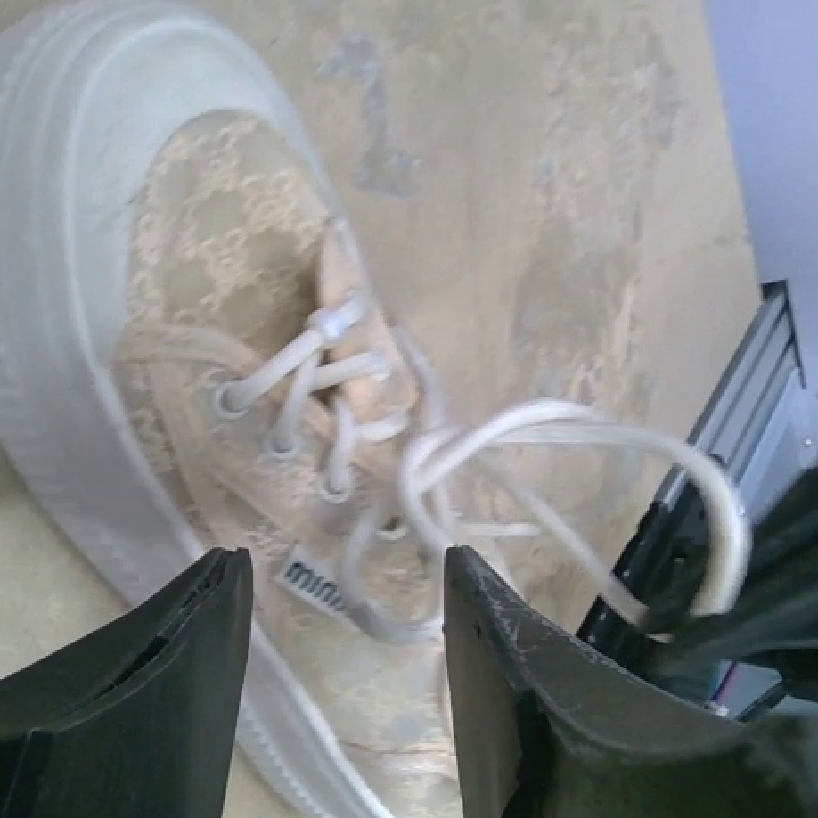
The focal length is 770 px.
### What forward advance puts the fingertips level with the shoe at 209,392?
About 39 millimetres along the axis.

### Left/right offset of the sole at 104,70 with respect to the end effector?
47 millimetres to the left or so.

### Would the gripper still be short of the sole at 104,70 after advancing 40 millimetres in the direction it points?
yep

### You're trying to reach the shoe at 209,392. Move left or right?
Left, as far as I can tell.

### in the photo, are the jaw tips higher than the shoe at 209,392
Nope.

